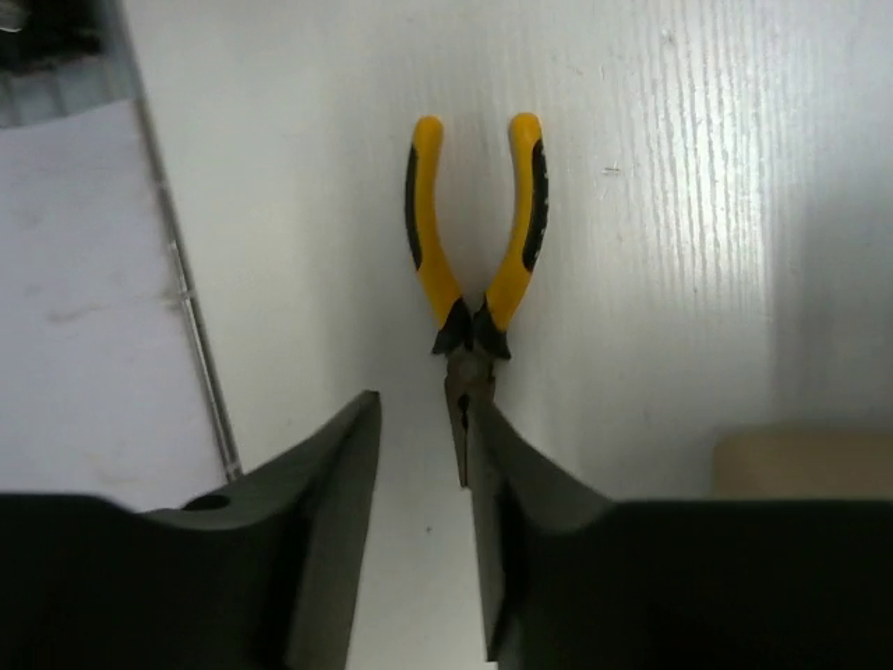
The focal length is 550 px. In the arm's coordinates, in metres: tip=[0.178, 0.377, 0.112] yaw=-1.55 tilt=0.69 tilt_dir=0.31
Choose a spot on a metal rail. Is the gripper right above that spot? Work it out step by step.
Metal rail: at (182, 279)
Where the gripper would land: (479, 338)
Offset right in the picture: about -0.152 m
Offset up in the picture: about 0.019 m
Picture right, in the arm's axes = (cos(yaw), sin(yaw)) = (cos(-1.55), sin(-1.55)) = (0.021, -1.000)
Picture up, in the arm's axes = (-sin(yaw), cos(yaw)) = (1.000, 0.021)
Move = offset right * picture right + offset up * picture up = -0.152 * (0.021, -1.000) + 0.019 * (1.000, 0.021) = (0.016, 0.152) m
Goal = tip + move = (0.178, 0.377) + (0.016, 0.152) = (0.194, 0.529) m
Length of the move = sqrt(0.016^2 + 0.152^2) = 0.153 m
Lined up (within 0.02 m)? 0.153 >= 0.02, so no
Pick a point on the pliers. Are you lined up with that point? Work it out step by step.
Pliers: at (427, 224)
Where the gripper would land: (479, 338)
Offset right in the picture: about -0.022 m
Offset up in the picture: about 0.047 m
Picture right, in the arm's axes = (cos(yaw), sin(yaw)) = (cos(-1.55), sin(-1.55)) = (0.021, -1.000)
Picture up, in the arm's axes = (-sin(yaw), cos(yaw)) = (1.000, 0.021)
Move = offset right * picture right + offset up * picture up = -0.022 * (0.021, -1.000) + 0.047 * (1.000, 0.021) = (0.047, 0.023) m
Goal = tip + move = (0.178, 0.377) + (0.047, 0.023) = (0.225, 0.400) m
Length of the move = sqrt(0.047^2 + 0.023^2) = 0.052 m
Lined up (within 0.02 m)? 0.052 >= 0.02, so no
